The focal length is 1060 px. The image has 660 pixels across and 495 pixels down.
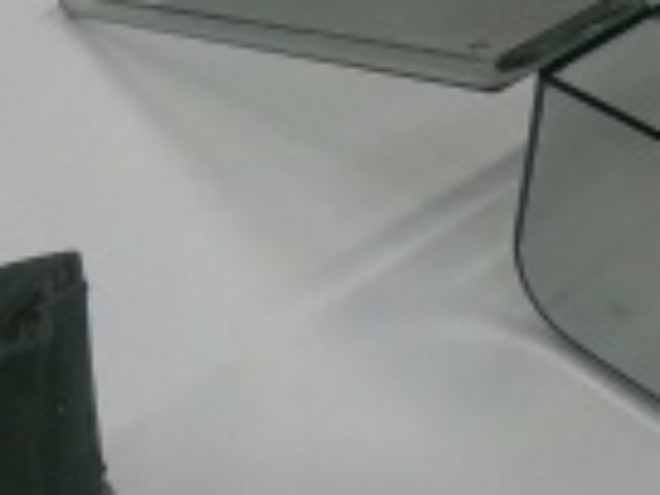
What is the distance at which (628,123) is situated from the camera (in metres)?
0.134

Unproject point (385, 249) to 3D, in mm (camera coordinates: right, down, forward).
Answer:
(10, 1, 183)

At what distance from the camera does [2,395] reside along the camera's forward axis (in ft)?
0.261

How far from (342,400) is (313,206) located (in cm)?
4.6

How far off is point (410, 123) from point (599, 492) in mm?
91

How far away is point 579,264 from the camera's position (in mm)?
155

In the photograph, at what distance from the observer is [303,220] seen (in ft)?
0.619

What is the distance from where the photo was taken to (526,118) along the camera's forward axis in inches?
8.41

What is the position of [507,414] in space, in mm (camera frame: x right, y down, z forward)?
(27, 25, 156)

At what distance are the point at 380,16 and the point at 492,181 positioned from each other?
0.206 ft

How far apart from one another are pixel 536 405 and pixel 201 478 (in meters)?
0.051

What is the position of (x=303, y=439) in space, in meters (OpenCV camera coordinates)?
(-0.003, 0.028, 0.153)

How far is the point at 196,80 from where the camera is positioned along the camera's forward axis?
0.221 m

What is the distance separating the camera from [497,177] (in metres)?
0.199

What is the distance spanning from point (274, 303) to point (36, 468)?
0.297ft

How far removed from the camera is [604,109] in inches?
5.38

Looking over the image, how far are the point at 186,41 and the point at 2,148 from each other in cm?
5.1

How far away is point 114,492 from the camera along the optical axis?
0.145m
